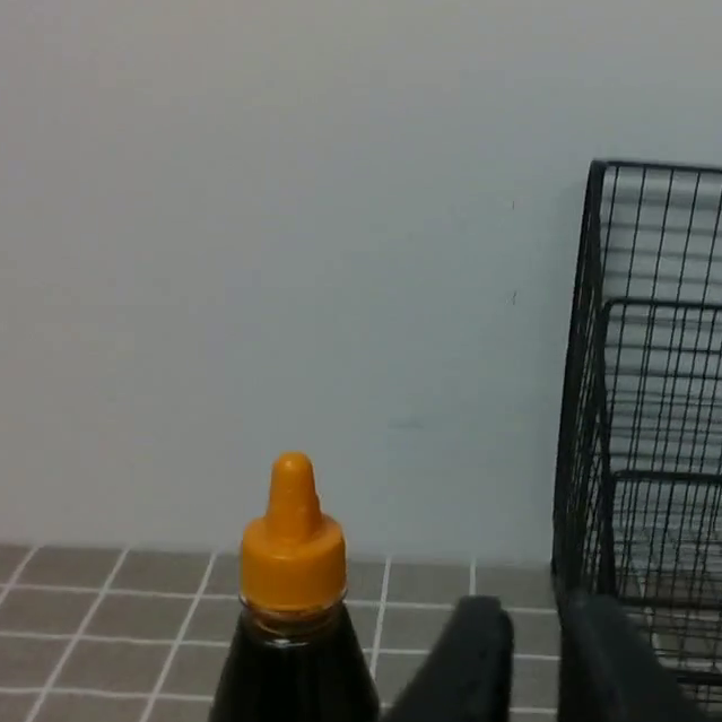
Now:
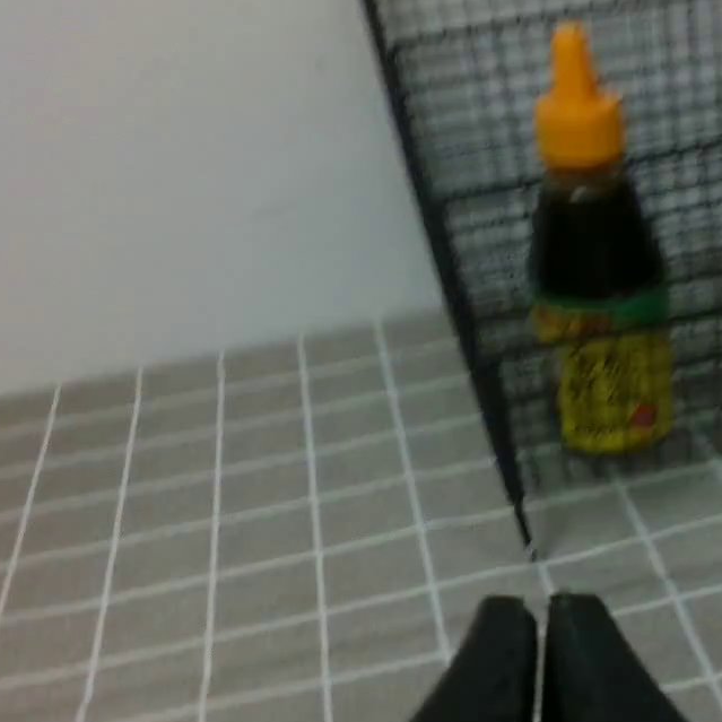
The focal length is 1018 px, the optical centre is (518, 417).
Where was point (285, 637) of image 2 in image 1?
out of view
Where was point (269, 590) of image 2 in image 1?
out of view
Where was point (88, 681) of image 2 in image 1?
out of view
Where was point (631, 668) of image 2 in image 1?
on the gripper
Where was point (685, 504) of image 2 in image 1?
out of view
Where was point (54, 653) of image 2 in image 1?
out of view
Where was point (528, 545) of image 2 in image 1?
out of view
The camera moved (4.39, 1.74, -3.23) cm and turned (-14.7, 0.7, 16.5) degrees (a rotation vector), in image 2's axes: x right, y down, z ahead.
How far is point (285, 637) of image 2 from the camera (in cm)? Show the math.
Same point in image 1: out of view, so can't triangulate
Estimated depth ≈ 42.3 cm
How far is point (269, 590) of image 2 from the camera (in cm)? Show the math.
Same point in image 1: out of view, so can't triangulate
Estimated depth ≈ 44.9 cm
